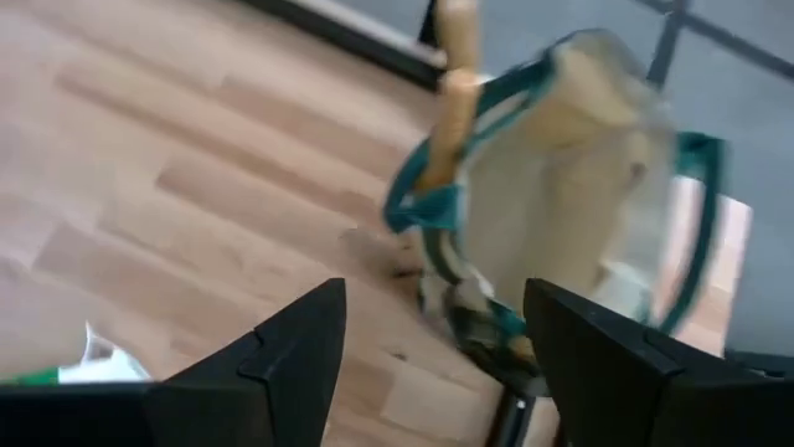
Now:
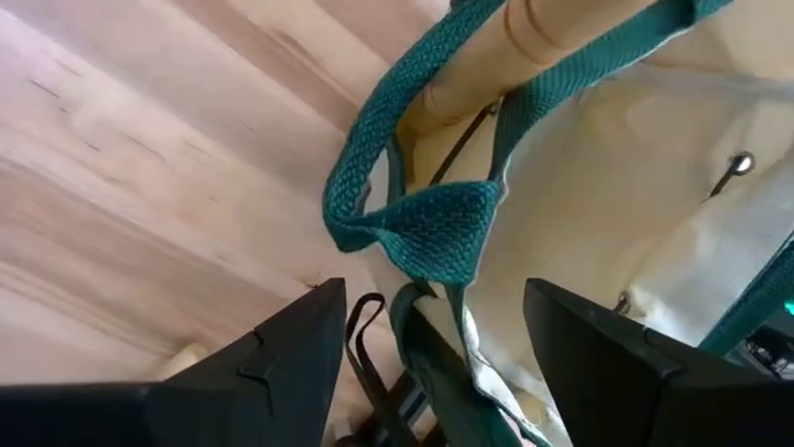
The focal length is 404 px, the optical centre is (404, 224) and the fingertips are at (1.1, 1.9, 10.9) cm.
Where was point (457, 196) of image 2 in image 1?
[443, 197]
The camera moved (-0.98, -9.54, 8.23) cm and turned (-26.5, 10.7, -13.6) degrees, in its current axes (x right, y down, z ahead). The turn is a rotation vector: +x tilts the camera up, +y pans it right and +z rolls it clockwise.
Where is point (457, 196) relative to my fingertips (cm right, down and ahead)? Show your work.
Match in image 1: (443, 197)
Lens distortion: small
Corrected for the turn = (443, 197) rotated by (26.5, -10.7, 13.6) degrees = (398, -8)
Parallax in y = -8 - 196 = -204 px
Pixels from centre = -8 - 224 = -232 px
Depth = (focal length * move down - pixels from centre * move ahead) / parallax = (404 * (-9.54) - (-232) * 8.23) / (-204) = (-3854.16 - (-1909.36)) / (-204) = -1944.8 / (-204) = 9.5 cm
Right of the camera = (x - centre x) * depth / focal length = (457 - 404) * 9.5 / 404 = 1.2 cm
Down from the camera = (y - centre y) * depth / focal length = (196 - 224) * 9.5 / 404 = -0.7 cm
From the fingertips = (right, down, depth) - fingertips = (1.2, -0.7, 9.5) - (1.1, 1.9, 10.9) = (0.1, -2.6, -1.4) cm
Would the fingertips close on that exact spot? no
